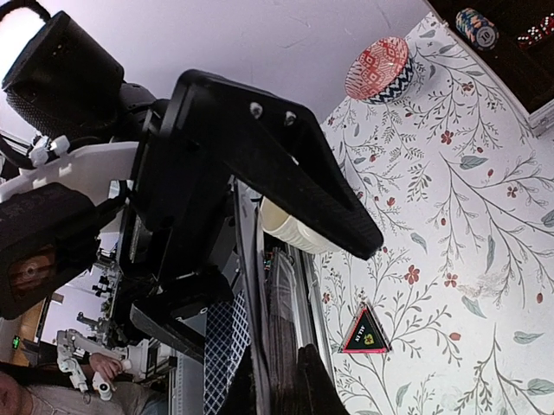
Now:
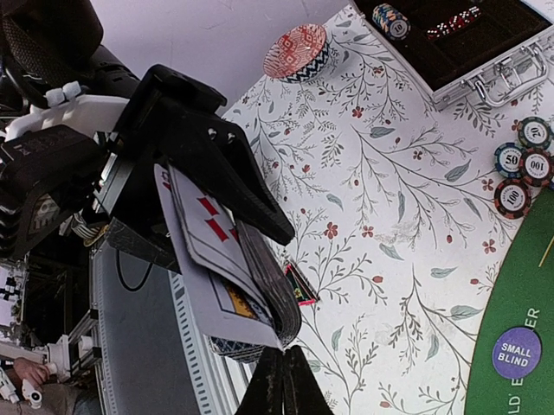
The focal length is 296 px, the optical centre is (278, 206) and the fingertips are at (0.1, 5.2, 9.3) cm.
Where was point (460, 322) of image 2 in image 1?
[536, 398]
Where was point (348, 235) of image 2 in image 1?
[429, 282]
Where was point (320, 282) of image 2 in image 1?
[394, 331]
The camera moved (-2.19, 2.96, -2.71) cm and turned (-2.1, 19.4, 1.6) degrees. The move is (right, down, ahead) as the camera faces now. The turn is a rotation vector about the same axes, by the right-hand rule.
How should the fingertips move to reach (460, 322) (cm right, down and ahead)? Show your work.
Same point in image 1: (536, 398)
Lens distortion: too large to triangulate
Depth by eye ~ 22.2 cm
Right of the camera ~ 16.8 cm
Down from the camera ~ 10.7 cm
From the fingertips = (right, down, depth) - fingertips = (16.8, 10.7, 22.2) - (0.1, 5.2, 9.3) = (16.7, 5.5, 12.9) cm
Between the fingers? no
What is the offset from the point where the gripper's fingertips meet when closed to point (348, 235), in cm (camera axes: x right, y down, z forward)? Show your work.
Same point in image 1: (429, 282)
Lens distortion: too large to triangulate
Depth by eye ~ 32.6 cm
Right of the camera ~ 7.9 cm
Down from the camera ~ 3.3 cm
From the fingertips = (right, down, depth) - fingertips = (7.9, 3.3, 32.6) - (0.1, 5.2, 9.3) = (7.8, -1.9, 23.3) cm
Between the fingers? no
